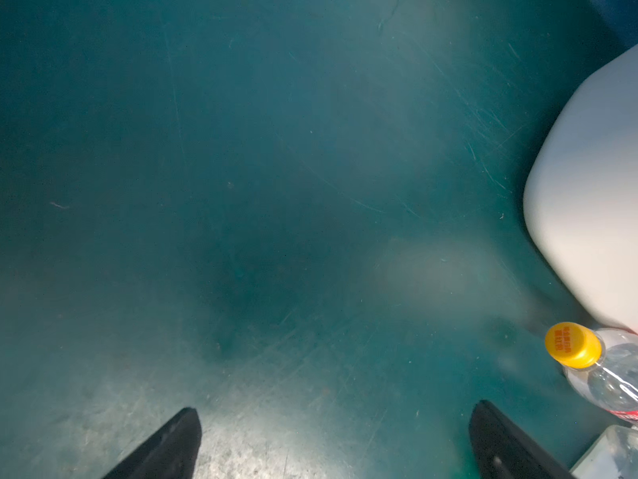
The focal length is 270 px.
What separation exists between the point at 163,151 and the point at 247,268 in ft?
0.24

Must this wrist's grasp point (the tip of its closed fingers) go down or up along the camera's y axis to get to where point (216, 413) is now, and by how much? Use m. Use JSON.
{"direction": "down", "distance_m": 0.032}

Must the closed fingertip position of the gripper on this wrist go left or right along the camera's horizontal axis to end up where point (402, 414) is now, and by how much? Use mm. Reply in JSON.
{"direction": "right", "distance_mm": 54}

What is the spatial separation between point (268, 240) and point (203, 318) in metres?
0.05

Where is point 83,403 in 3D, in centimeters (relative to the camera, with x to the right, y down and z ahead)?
(-11.3, 7.3, 12.9)

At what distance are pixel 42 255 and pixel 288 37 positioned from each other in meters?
0.17

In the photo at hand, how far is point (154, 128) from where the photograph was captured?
15.3 cm

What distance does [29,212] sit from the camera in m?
0.13

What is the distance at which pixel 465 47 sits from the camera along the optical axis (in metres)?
0.22

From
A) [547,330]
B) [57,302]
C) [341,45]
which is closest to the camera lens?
[57,302]

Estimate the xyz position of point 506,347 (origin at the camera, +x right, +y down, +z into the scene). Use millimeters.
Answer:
(153, 82, 205)

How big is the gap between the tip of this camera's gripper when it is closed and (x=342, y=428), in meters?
0.09

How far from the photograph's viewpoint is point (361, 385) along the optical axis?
168 mm

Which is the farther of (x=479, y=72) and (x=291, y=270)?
(x=479, y=72)

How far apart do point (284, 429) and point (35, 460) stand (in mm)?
114

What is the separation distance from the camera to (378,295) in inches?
7.00

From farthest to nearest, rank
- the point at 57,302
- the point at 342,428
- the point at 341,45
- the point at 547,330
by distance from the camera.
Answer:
the point at 547,330, the point at 341,45, the point at 342,428, the point at 57,302

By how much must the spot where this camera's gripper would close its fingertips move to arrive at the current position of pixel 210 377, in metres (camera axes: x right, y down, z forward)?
(-0.062, 0.013, 0.054)

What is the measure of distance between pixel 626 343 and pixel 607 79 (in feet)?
0.63

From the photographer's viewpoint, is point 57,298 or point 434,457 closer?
point 57,298

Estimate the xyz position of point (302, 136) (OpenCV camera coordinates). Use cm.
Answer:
(-1.0, -6.0, 17.6)

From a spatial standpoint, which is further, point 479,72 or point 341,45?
point 479,72

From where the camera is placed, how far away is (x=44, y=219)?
0.13 meters

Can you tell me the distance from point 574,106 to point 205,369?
0.33m

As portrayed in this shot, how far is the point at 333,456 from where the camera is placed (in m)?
0.16

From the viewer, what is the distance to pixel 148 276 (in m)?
0.14

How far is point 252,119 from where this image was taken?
168mm
